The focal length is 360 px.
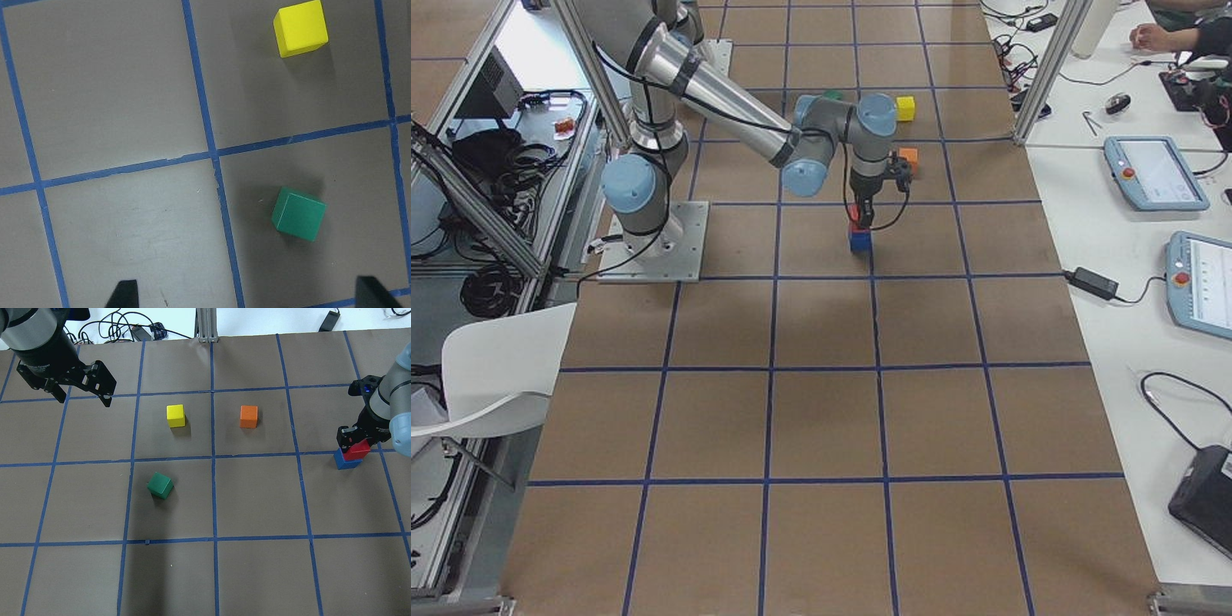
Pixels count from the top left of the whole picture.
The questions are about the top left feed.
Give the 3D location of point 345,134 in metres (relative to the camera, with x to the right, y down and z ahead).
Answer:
(0.187, -0.027, 0.467)

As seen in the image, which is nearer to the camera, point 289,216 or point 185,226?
point 289,216

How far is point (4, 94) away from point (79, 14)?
0.145 metres

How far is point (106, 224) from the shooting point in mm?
489

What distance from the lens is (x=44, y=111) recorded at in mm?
477

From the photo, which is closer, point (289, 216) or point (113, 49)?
point (289, 216)

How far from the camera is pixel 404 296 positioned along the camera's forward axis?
0.485 m

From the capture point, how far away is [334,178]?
47.3 centimetres

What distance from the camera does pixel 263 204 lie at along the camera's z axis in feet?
1.574

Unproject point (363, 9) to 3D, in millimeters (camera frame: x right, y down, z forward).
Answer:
(204, -186, 452)

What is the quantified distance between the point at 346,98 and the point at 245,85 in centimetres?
13.5

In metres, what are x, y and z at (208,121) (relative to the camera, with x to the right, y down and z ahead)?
(0.004, -0.043, 0.472)

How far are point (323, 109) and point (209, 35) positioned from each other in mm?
177

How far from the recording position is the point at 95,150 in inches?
18.89

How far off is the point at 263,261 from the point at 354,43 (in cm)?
31.5

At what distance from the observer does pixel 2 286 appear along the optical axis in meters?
0.502

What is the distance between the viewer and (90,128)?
477 millimetres

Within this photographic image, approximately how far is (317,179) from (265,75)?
6.10 inches

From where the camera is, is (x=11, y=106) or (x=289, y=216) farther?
(x=11, y=106)

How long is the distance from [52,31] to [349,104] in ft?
1.307

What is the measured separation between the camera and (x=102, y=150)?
0.480 meters
